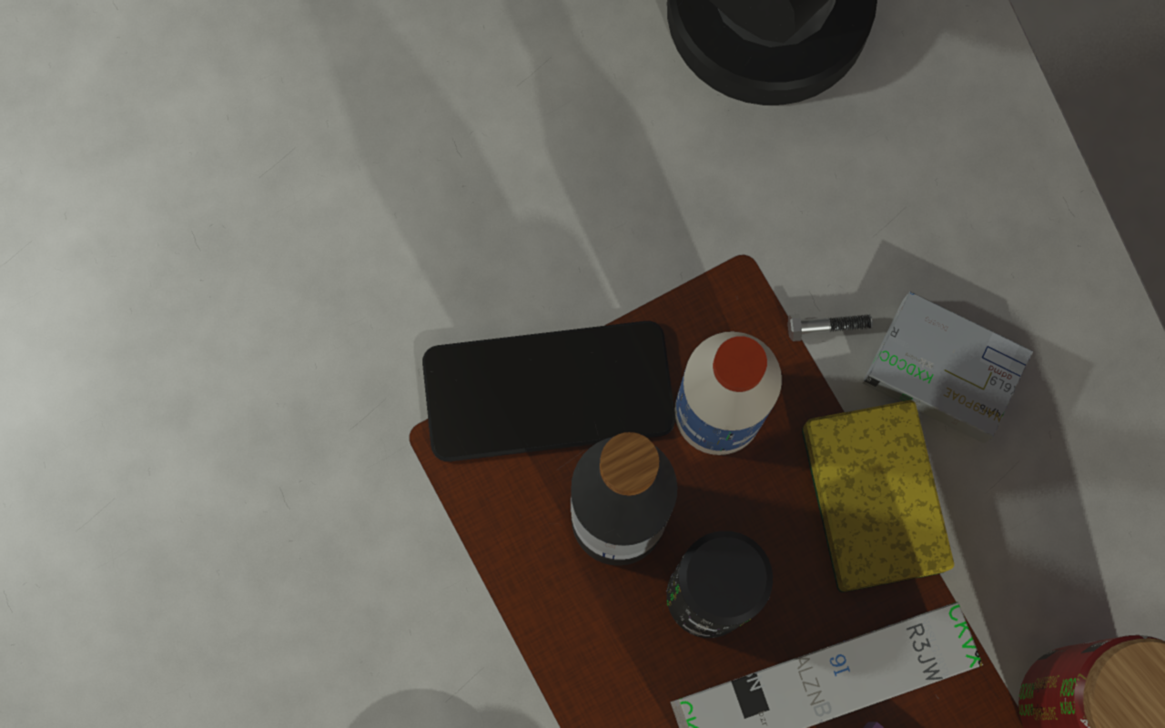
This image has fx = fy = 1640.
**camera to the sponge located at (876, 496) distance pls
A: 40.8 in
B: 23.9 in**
A

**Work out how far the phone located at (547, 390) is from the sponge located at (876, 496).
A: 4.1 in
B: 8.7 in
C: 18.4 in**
B

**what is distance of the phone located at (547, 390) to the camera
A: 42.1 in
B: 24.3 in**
A

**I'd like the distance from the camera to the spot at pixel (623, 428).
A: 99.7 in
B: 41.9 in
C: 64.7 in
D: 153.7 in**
B

